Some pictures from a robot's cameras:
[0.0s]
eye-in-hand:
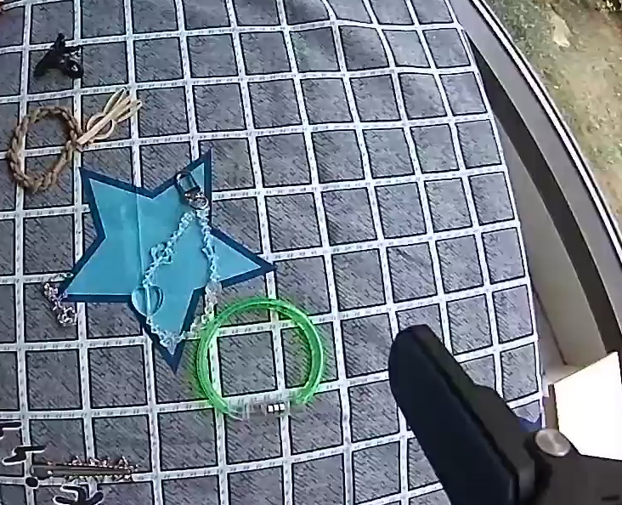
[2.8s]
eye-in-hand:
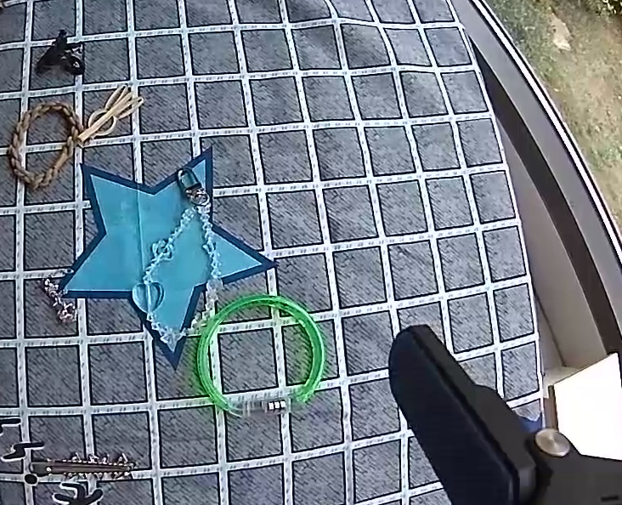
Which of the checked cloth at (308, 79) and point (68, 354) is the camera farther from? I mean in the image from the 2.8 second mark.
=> checked cloth at (308, 79)
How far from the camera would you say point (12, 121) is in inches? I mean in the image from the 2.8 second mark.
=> 12.0
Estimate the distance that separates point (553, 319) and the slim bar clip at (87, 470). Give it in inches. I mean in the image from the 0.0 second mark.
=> 37.4
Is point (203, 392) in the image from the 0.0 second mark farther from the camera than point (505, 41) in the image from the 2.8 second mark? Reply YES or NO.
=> NO
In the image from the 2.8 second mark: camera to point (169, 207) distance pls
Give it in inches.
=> 12.6
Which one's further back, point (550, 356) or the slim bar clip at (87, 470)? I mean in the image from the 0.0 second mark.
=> point (550, 356)
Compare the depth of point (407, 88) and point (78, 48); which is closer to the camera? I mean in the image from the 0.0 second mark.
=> point (78, 48)
